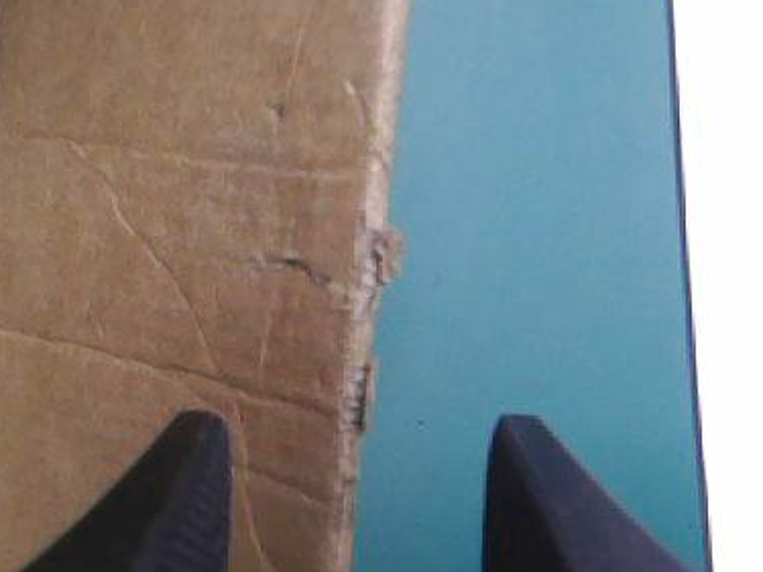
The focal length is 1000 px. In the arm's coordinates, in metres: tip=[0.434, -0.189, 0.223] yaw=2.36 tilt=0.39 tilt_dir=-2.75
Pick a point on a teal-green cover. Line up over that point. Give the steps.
Teal-green cover: at (534, 86)
Going straight down, the gripper lands at: (333, 446)
Error right in the image ≈ 0.063 m
Error up in the image ≈ 0.066 m
Image right, in the arm's axes = (cos(yaw), sin(yaw)) = (cos(2.36), sin(2.36)) = (-0.710, 0.704)
Image up, in the arm's axes = (-sin(yaw), cos(yaw)) = (-0.704, -0.710)
Move = error right * image right + error up * image up = 0.063 * (-0.710, 0.704) + 0.066 * (-0.704, -0.710) = (-0.091, -0.003) m
New position = tip + move = (0.434, -0.189) + (-0.091, -0.003) = (0.343, -0.192) m
Length of the move = sqrt((-0.091)^2 + (-0.003)^2) = 0.091 m
Already lined up (within 0.02 m)? 0.091 >= 0.02, so no
